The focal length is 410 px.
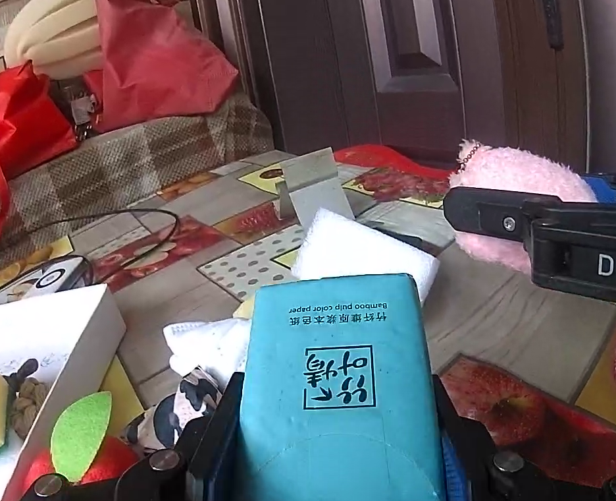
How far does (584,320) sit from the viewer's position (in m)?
0.213

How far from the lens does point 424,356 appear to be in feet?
0.318

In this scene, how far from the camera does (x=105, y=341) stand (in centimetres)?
26.0

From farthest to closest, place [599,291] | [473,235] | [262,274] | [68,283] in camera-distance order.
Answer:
[68,283] > [262,274] > [473,235] > [599,291]

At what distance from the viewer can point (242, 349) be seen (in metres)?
0.193

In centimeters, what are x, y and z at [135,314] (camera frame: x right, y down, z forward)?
(-14.8, 5.2, 32.3)

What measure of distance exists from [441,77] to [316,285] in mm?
694

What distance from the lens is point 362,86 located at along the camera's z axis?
0.846 m

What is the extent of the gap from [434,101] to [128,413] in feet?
2.348

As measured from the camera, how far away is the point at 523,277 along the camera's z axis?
0.269m

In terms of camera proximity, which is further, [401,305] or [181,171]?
[181,171]

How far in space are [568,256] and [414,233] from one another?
0.270 metres

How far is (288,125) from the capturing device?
0.848 meters

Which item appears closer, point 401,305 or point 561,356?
point 401,305

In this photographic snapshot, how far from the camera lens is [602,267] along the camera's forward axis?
0.279 ft

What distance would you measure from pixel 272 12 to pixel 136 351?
29.47 inches

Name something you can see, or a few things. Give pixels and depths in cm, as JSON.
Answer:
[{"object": "teal tissue pack", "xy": [335, 404], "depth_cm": 9.0}, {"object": "white box", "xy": [30, 332], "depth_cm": 29.5}]

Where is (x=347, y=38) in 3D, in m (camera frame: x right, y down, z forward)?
(0.082, -0.476, 0.819)
